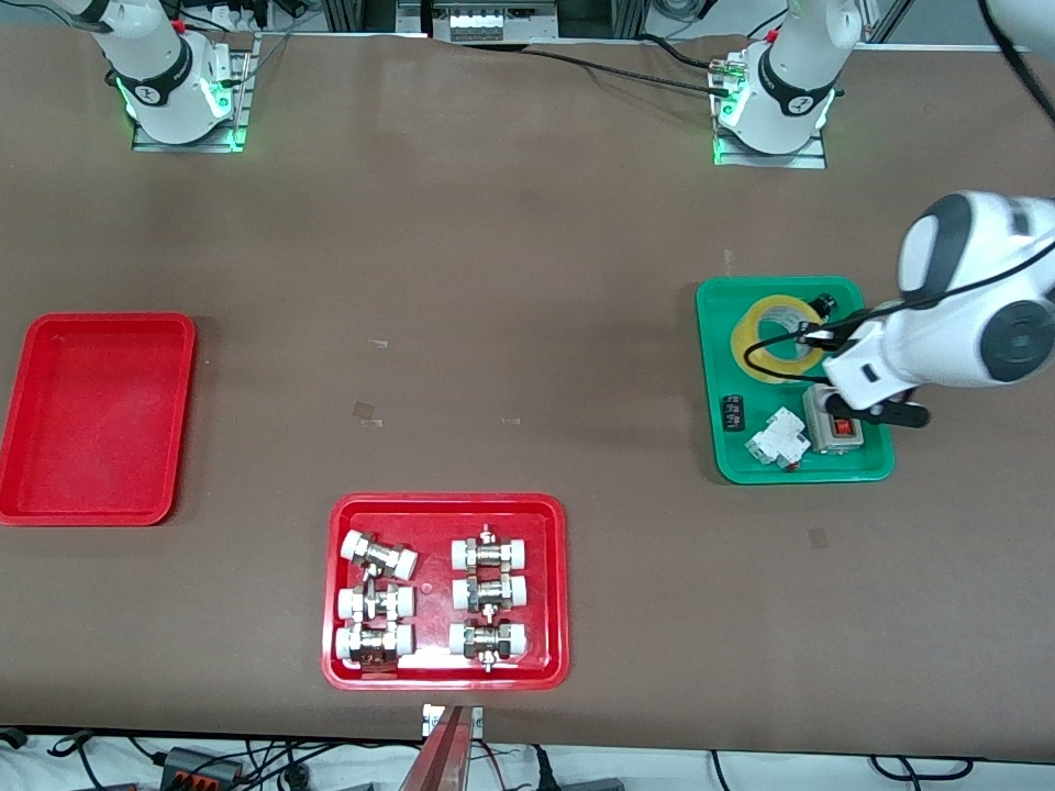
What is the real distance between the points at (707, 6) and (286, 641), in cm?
224.9
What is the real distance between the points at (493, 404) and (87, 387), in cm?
63.6
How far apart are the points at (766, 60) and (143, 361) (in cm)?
109.6
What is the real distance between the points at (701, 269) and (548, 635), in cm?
64.0
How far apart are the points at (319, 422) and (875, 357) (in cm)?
75.1
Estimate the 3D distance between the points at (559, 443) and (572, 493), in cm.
8.0
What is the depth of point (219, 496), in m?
1.067
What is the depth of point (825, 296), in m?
1.140
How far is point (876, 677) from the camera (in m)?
0.986
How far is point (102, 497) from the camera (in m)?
1.065
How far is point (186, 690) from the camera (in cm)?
97.9
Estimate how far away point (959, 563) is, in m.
1.035
